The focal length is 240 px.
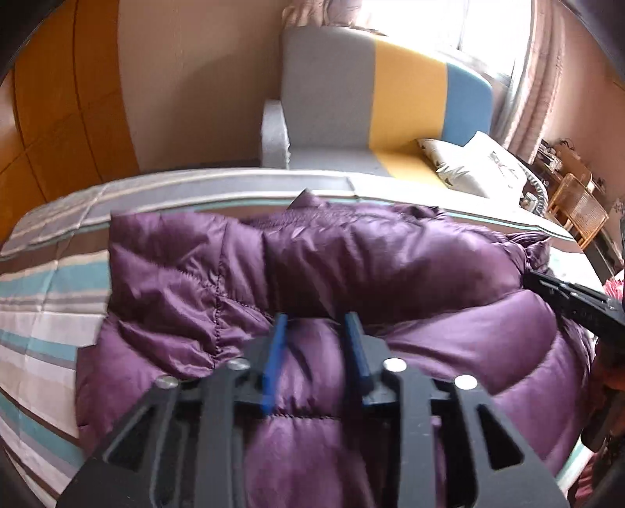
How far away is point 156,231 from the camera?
118 mm

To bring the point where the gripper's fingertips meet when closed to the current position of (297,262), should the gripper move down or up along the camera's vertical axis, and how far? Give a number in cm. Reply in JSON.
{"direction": "up", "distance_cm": 3.4}

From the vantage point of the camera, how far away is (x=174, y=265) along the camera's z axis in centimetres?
11.8

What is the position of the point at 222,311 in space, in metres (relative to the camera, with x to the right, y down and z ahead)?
(-0.046, 0.025, 0.115)

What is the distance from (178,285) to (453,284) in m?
0.150

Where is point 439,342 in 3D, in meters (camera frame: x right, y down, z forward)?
(0.061, 0.039, 0.099)

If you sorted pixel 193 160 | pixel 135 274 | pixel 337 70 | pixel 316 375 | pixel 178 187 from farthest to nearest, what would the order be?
pixel 193 160 → pixel 337 70 → pixel 178 187 → pixel 135 274 → pixel 316 375

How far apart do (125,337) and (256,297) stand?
0.079m

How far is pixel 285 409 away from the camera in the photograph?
0.076 m

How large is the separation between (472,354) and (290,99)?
95.4cm

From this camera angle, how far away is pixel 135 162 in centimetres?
109.3

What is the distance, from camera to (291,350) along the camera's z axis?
0.102 m

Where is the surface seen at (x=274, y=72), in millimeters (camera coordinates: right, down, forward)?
(-186, -920, 891)

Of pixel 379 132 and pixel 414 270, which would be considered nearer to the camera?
pixel 414 270

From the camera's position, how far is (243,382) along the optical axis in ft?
0.222

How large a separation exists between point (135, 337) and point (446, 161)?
3.034 ft

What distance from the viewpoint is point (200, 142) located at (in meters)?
1.115

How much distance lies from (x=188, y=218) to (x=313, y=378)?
111mm

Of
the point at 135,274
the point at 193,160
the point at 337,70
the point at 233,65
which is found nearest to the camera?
the point at 135,274

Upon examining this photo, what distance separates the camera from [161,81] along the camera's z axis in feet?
2.611

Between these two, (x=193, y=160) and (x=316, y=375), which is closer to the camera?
(x=316, y=375)

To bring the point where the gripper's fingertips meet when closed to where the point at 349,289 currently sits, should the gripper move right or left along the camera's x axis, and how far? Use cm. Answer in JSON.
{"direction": "right", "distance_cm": 2.0}

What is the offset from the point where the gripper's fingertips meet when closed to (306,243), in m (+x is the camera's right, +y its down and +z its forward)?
(-0.003, -0.045, 0.000)

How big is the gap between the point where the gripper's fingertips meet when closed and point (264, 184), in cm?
22.5

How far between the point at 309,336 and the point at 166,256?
0.295 feet

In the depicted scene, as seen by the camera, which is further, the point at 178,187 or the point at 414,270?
the point at 178,187

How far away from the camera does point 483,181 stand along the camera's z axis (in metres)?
0.593
